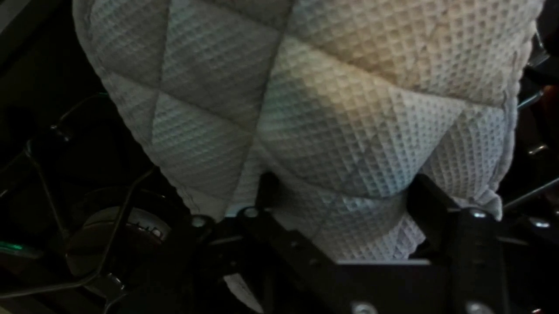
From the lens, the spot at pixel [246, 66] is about 135 mm away.
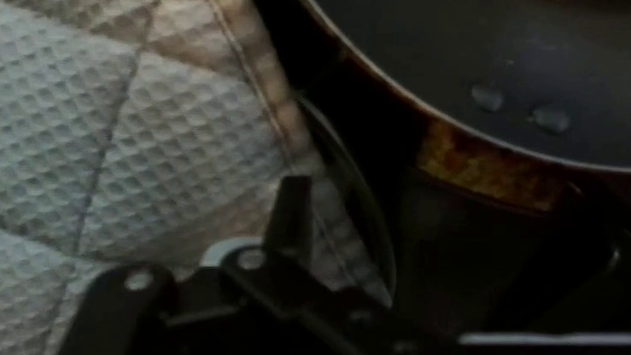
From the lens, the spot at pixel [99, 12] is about 140 mm away.
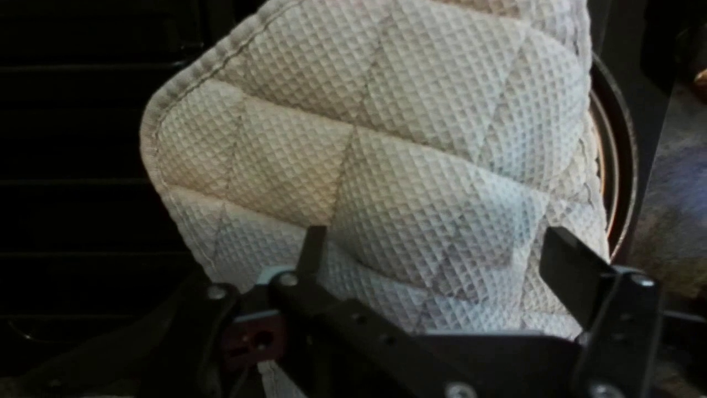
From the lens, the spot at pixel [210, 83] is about 169 mm away.
